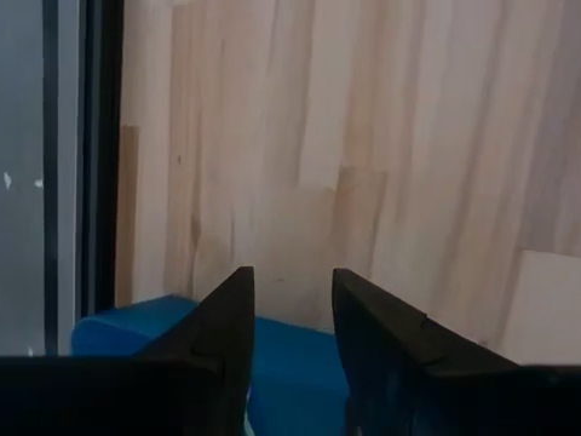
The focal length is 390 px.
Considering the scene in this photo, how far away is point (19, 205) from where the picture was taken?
1455 millimetres

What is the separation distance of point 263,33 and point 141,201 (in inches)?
5.38

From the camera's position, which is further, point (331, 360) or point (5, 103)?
point (5, 103)

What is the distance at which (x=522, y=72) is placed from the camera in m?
0.191

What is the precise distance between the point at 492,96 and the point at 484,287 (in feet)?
0.314

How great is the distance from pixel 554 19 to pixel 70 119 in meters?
0.282

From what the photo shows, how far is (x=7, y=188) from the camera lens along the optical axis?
57.67 inches

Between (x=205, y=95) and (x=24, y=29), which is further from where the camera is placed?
(x=24, y=29)

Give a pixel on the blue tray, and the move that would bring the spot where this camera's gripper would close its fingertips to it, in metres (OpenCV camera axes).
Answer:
(130,325), offset (-0.090, 0.037, 0.095)

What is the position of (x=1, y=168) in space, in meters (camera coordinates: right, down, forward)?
(-1.134, -0.193, 1.463)

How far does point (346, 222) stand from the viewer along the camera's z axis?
22.5cm

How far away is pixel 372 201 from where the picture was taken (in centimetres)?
21.9

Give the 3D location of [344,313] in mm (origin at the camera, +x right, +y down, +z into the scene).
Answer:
(13, 23, 95)

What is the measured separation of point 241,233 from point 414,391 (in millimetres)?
191

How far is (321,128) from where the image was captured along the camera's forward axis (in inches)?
8.80

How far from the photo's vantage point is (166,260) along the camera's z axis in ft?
0.875

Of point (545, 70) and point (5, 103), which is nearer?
point (545, 70)

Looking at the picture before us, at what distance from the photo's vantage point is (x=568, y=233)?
0.193m
